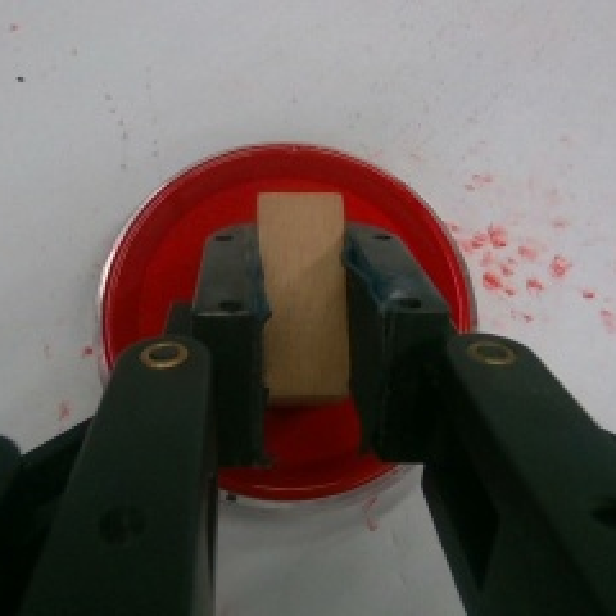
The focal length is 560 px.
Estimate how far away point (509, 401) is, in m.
0.068
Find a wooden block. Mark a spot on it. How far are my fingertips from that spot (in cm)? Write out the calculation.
Where the fingertips would meet: pixel (294, 284), depth: about 10.8 cm
Wooden block: pixel (301, 216), depth: about 10.2 cm
Forward = object depth - fingertip depth = 10.2 - 10.8 = -0.6 cm
Right of the fingertips: about 0.1 cm
Down from the fingertips: about -1.2 cm
Distance = sqrt(forward^2 + right^2 + down^2) = sqrt((-0.6)^2 + 0.1^2 + (-1.2)^2) = 1.3 cm
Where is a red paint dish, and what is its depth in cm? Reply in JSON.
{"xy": [204, 201], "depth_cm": 12.3}
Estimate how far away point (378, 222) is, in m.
0.123
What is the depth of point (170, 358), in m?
0.077
